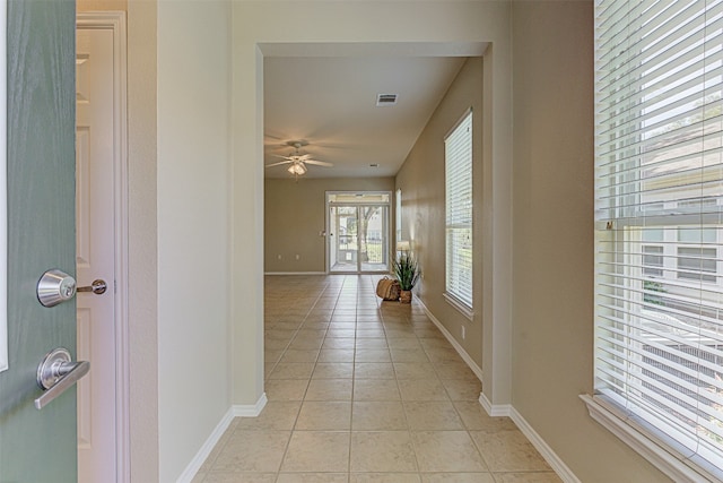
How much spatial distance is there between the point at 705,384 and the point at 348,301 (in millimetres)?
5331

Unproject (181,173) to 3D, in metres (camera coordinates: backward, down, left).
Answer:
(-1.63, -0.30, 0.79)

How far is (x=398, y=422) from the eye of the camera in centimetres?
221

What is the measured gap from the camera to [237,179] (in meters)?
2.26

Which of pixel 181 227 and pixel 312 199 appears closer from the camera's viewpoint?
pixel 181 227

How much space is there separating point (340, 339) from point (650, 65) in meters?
3.37

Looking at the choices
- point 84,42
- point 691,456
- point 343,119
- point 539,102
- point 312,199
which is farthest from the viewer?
point 312,199

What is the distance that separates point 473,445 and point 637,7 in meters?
2.05

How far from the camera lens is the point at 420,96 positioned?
3.95m

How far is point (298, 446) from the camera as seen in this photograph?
6.49 ft

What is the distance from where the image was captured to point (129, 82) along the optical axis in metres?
1.45

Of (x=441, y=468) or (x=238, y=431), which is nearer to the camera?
(x=441, y=468)

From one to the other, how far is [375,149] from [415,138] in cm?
94

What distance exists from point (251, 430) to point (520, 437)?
4.96 feet

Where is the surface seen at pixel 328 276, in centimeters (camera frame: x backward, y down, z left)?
(-970, 92, 87)

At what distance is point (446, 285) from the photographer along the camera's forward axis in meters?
4.08

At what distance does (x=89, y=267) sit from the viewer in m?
1.55

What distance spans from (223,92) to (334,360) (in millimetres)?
2310

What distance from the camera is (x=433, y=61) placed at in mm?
3129

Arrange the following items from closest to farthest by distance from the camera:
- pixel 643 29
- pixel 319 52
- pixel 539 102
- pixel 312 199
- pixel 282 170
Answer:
pixel 643 29 < pixel 539 102 < pixel 319 52 < pixel 282 170 < pixel 312 199

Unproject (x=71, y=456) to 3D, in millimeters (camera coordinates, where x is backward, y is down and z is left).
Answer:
(-706, 410, 553)

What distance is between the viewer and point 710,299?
1.01 metres

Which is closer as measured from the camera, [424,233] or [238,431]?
[238,431]
